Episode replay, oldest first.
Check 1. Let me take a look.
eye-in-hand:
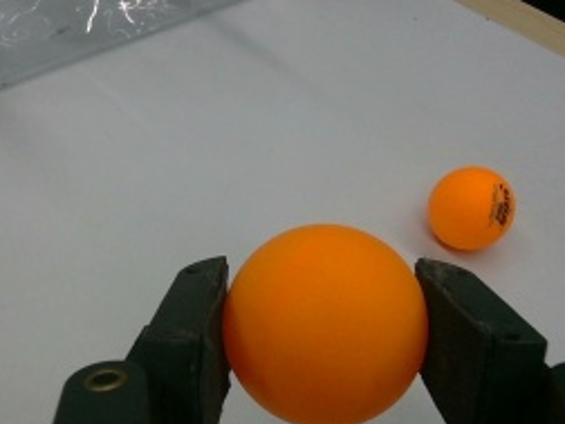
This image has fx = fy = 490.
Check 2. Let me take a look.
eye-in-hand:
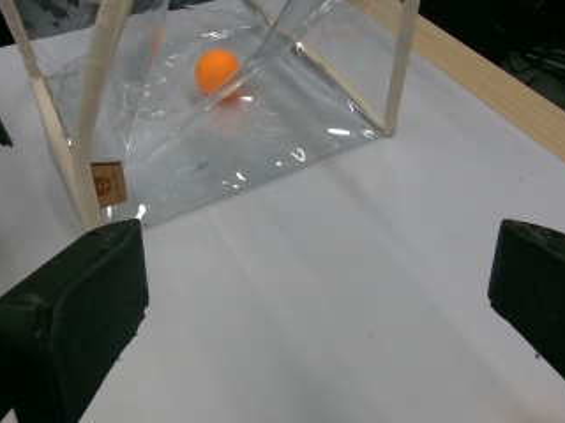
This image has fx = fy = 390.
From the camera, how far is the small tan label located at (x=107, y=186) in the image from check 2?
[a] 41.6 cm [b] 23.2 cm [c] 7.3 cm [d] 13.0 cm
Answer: [b] 23.2 cm
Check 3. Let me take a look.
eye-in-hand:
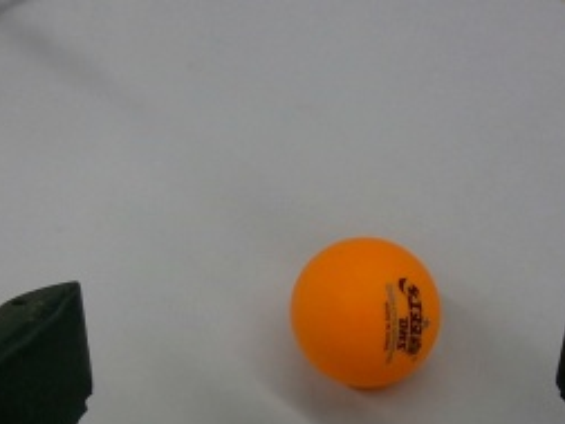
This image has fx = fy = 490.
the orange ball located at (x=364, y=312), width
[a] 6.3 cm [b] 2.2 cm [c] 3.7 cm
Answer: [c] 3.7 cm
